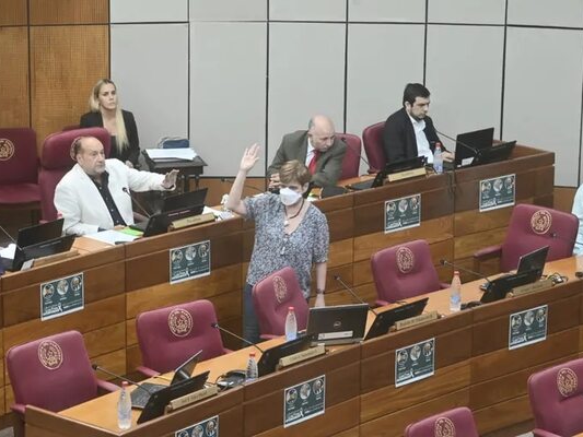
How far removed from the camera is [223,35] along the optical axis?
19923 millimetres

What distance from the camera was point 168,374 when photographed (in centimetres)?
1221

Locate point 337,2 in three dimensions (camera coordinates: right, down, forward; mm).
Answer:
(364, -1710, 19904)

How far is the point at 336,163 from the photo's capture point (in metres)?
17.0

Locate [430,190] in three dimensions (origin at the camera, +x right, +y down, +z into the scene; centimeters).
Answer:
(94, -19, 1699)

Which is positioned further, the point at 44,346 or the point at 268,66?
the point at 268,66

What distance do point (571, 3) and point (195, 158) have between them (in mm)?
3177

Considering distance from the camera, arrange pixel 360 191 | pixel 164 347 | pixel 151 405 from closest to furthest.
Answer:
pixel 151 405
pixel 164 347
pixel 360 191

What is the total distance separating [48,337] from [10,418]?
53.7 inches

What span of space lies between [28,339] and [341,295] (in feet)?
11.4

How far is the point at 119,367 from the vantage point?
14.6 meters

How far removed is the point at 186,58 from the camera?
20.0 meters

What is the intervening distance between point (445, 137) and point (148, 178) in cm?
412

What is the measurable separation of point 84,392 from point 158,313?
69 centimetres

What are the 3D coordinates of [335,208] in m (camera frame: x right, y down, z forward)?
(0.28, -0.07, 16.13)

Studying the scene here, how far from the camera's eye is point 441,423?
10.9 metres

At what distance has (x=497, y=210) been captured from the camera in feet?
58.4

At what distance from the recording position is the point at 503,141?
65.3ft

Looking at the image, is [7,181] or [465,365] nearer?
[465,365]

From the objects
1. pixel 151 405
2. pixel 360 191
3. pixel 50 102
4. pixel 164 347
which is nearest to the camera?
pixel 151 405

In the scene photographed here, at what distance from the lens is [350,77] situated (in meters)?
20.1

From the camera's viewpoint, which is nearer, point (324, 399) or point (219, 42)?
point (324, 399)

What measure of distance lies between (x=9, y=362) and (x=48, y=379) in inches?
12.9
